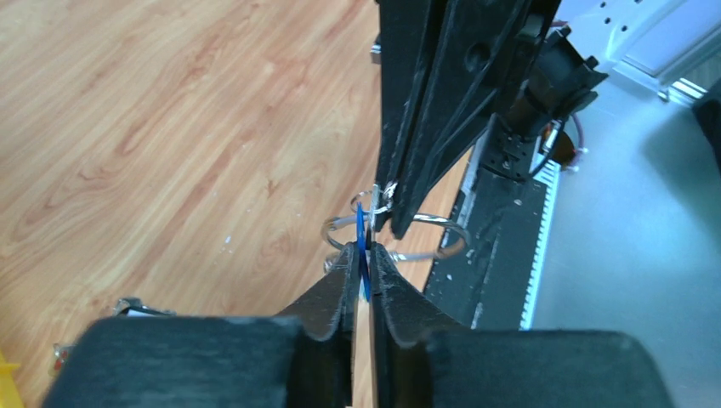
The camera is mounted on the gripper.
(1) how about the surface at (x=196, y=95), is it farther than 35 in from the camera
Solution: No.
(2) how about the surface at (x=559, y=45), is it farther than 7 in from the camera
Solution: Yes.
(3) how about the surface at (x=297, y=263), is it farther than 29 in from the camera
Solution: No.
